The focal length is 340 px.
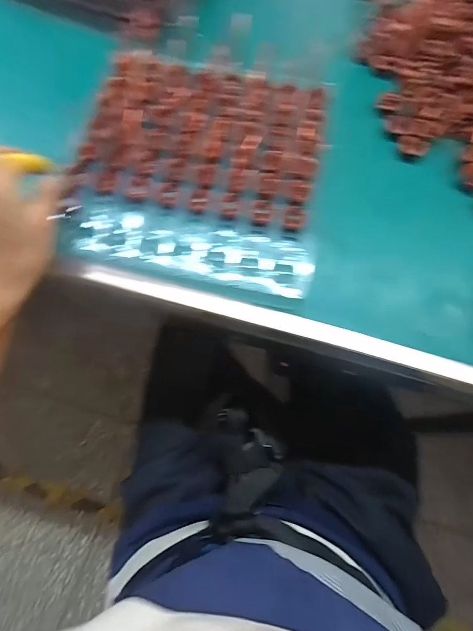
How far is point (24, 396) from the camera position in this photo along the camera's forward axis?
96.2 centimetres

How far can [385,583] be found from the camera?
36.0 centimetres

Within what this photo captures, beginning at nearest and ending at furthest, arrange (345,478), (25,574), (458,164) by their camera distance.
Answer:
(458,164)
(345,478)
(25,574)

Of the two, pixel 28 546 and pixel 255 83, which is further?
pixel 28 546

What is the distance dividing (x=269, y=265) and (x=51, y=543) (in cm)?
99.7

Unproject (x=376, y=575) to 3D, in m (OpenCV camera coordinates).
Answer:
(0.147, 0.273, 0.362)

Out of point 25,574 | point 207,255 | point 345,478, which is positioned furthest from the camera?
point 25,574

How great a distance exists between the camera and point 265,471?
40.1 centimetres

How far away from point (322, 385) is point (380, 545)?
237 mm

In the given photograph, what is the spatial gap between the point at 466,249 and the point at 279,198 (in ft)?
0.668

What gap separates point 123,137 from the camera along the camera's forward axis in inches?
14.89

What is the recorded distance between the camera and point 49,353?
1001 millimetres

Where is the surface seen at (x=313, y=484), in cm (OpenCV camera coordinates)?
(9.5, 20.7, 42.3)

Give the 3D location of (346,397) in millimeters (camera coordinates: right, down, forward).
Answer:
(177, 132, 554)

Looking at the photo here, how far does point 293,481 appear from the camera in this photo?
1.394 ft

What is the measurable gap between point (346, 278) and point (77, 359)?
91.2cm

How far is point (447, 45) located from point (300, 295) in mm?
368

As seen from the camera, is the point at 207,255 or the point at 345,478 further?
the point at 345,478

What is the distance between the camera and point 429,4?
0.439 metres

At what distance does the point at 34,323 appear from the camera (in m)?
1.010

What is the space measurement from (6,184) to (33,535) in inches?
38.81

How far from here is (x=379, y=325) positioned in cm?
34.7

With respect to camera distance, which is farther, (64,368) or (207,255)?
(64,368)
